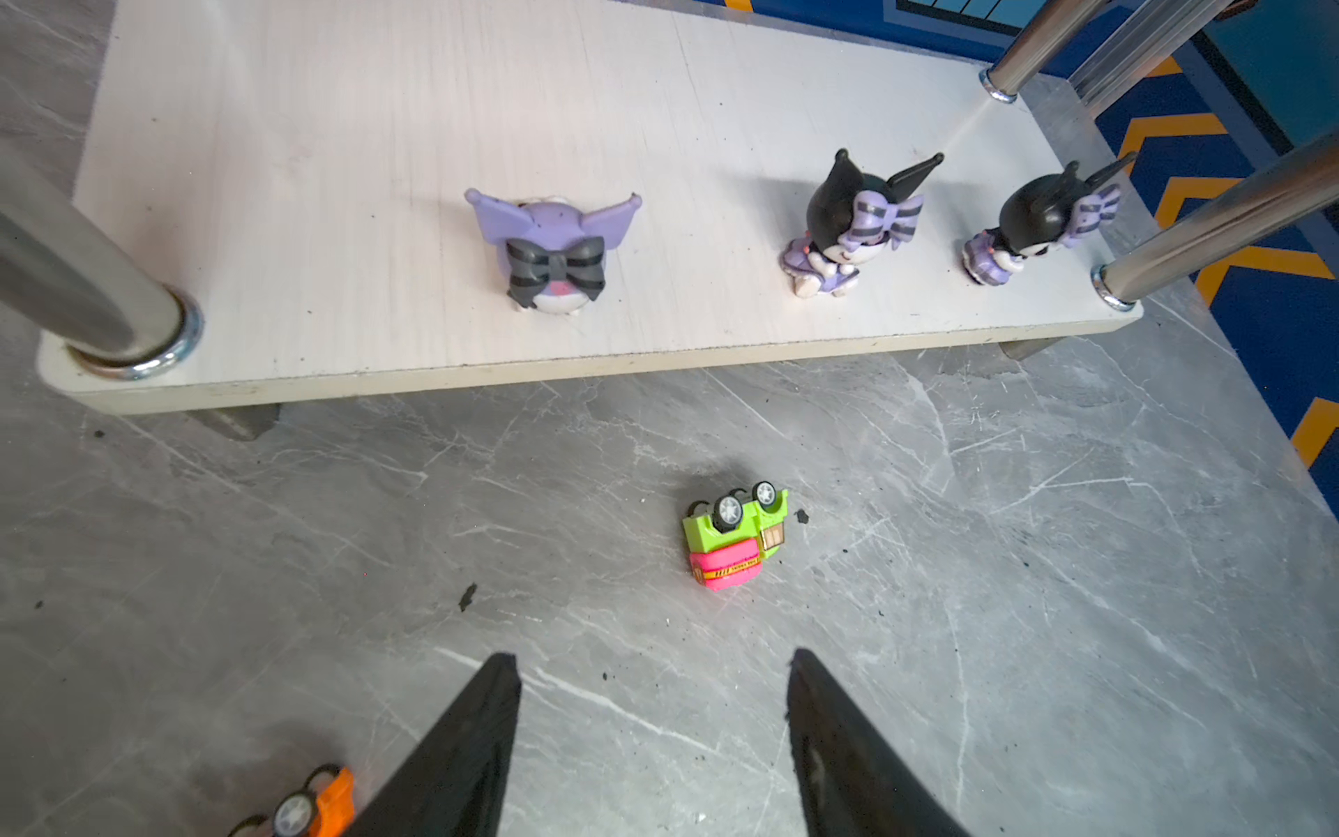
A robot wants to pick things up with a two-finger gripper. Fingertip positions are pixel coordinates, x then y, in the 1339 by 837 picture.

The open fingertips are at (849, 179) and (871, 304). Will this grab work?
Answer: Yes

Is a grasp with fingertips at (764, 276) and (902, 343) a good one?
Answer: No

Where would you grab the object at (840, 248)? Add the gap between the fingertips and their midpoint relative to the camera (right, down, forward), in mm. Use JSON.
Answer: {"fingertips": [[820, 301], [872, 169]], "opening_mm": 83, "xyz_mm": [82, -70, 196]}

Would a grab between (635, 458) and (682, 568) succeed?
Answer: No

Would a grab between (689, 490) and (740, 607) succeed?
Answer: Yes

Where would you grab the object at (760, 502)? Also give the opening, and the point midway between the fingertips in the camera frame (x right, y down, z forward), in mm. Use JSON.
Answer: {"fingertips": [[707, 481], [755, 601]], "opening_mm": 57, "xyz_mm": [37, 59, 227]}

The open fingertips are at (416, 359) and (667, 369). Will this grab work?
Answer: No

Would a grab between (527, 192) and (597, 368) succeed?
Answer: Yes

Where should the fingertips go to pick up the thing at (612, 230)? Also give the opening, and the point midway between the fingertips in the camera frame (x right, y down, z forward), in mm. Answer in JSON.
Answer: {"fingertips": [[428, 258], [662, 286]], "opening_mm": 78, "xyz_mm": [-34, -44, 161]}

